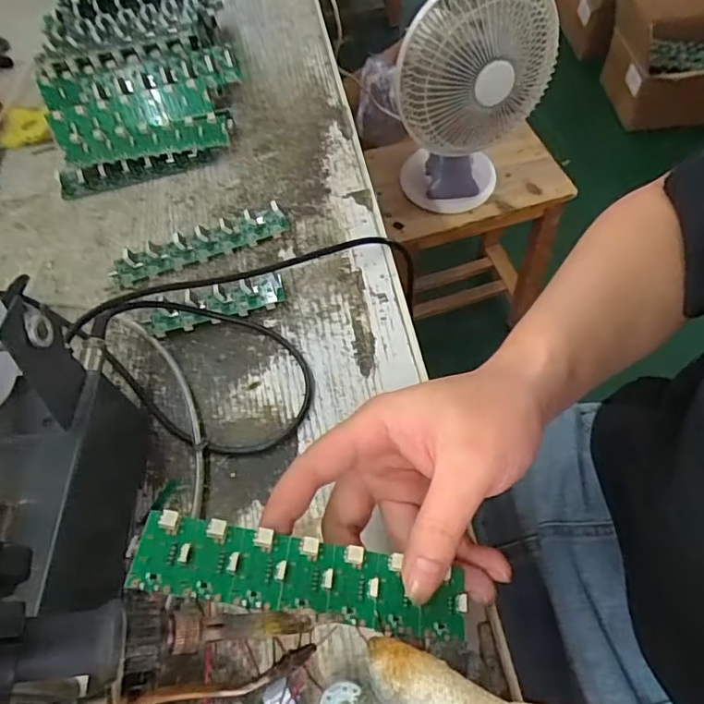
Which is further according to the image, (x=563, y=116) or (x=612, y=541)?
(x=563, y=116)

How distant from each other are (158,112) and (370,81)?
79.5cm

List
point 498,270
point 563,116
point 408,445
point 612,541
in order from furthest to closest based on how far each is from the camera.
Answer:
point 563,116, point 498,270, point 612,541, point 408,445

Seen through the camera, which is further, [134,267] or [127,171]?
[127,171]

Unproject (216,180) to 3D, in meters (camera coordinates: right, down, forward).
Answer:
(-0.115, -0.146, 0.460)

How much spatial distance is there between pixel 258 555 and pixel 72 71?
447 millimetres

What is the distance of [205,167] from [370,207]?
0.15 metres

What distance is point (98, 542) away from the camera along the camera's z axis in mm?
312

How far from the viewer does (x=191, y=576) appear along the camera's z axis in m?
0.22

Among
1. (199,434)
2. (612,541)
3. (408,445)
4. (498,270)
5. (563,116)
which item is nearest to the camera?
(408,445)

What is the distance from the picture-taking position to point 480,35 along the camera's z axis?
0.64 m

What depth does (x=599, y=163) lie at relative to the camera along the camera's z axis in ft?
5.36

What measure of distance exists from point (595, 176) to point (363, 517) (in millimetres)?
1685

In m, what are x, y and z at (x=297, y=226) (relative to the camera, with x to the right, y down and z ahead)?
(-0.042, -0.097, 0.421)

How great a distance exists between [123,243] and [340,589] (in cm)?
33.1

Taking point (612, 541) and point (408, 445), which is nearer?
point (408, 445)

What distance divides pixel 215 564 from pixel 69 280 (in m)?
0.29

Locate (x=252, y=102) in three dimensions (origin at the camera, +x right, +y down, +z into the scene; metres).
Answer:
(-0.094, -0.237, 0.512)

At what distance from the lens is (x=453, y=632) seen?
22.9cm

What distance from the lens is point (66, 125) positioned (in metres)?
0.47

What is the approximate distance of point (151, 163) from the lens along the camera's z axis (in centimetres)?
46.5

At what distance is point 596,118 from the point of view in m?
1.60

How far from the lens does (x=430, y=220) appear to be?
0.83 m
